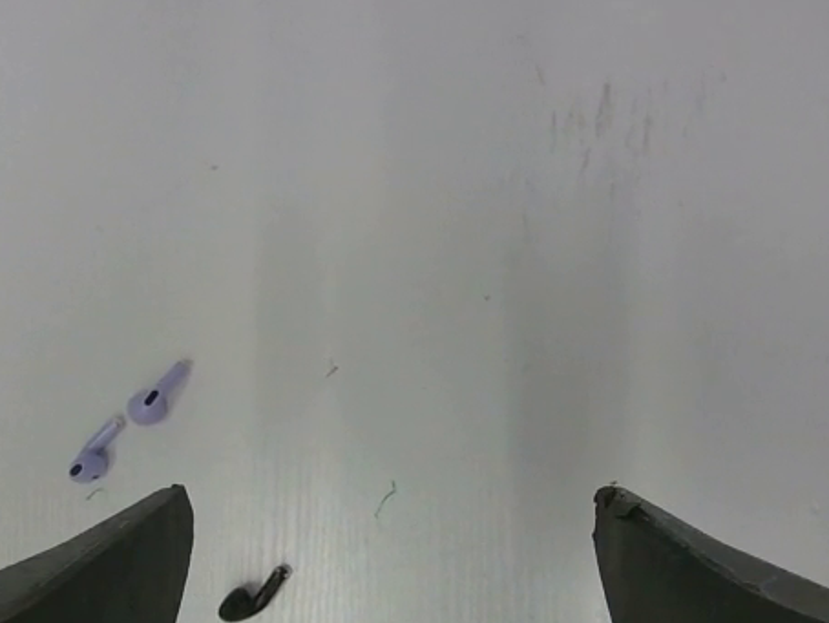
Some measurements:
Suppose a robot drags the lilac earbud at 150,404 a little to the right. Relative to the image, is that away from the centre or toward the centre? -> toward the centre
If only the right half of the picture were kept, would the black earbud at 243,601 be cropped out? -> yes
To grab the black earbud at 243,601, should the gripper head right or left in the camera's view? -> left
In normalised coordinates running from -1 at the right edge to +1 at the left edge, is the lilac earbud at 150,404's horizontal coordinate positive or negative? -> positive
